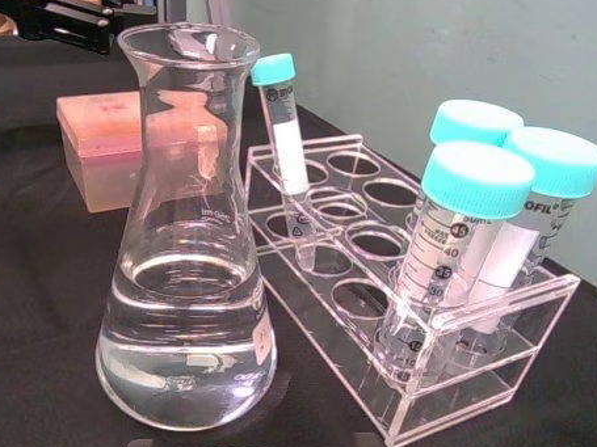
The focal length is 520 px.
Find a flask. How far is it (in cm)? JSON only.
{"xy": [185, 287], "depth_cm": 19.5}
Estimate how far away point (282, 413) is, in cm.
23.9
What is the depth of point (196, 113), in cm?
15.9
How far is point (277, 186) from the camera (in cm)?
27.7
